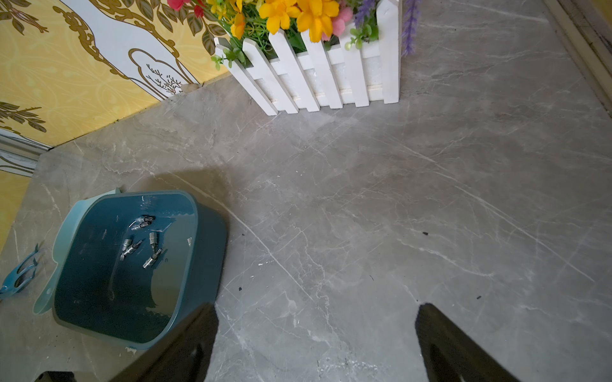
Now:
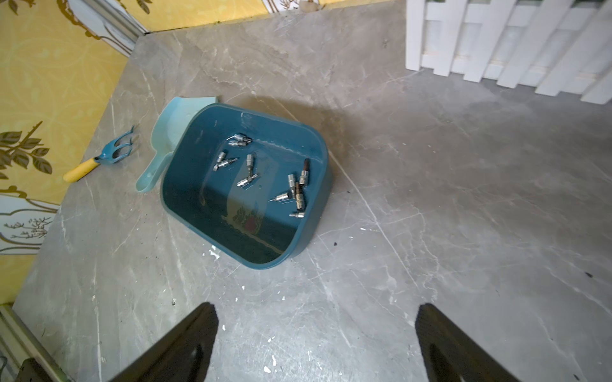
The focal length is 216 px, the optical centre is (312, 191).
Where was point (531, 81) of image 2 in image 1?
[350, 100]
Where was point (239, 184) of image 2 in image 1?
[145, 265]
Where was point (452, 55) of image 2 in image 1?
[289, 97]
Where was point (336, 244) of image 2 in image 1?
[240, 288]
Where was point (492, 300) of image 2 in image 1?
[369, 286]
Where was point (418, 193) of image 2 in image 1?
[296, 214]
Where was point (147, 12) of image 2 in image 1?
[44, 131]
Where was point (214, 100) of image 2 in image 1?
[113, 192]
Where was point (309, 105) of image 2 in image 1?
[199, 168]
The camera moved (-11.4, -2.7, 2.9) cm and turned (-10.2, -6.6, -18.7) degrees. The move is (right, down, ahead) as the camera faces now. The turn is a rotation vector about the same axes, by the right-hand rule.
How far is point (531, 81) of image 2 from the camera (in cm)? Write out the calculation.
Match in image 1: (350, 100)
Lens distortion: small, but non-square pixels can throw off triangulation
Depth by eye: about 23.6 cm
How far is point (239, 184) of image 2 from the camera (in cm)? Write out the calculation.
Match in image 1: (145, 265)
Lens distortion: small
With the camera's turn undone = (145, 265) rotated by (10.2, 6.6, 18.7) degrees = (177, 174)
Disparity in x = 177 - 239 = -62 px
Pixels from centre = 177 - 312 = -135 px
Depth = (focal length * move right - pixels from centre * move ahead) / disparity = (216 * (-11.4) - (-135) * 2.9) / (-62) = (-2462.4 - (-391.5)) / (-62) = -2070.9 / (-62) = 33.4 cm
